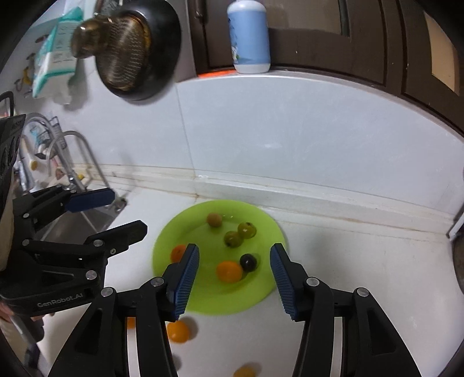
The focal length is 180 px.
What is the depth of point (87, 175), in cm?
54.0
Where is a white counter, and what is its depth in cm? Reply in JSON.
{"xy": [362, 255], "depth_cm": 24.9}
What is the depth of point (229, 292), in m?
0.23
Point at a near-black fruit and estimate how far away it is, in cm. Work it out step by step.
Position in the image: (248, 262)
Opposite edges: (244, 254), (253, 271)
Apparent size = sqrt((253 - 244)^2 + (271 - 254)^2) = 19 px
True size ≈ 2.7 cm
Distance = focal length * true size / apparent size = 180 * 2.7 / 19 = 25.6 cm
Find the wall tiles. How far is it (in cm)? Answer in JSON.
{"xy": [290, 131], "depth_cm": 25.4}
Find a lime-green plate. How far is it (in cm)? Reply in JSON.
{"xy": [262, 293], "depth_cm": 21.4}
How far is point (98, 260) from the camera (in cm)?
8.2
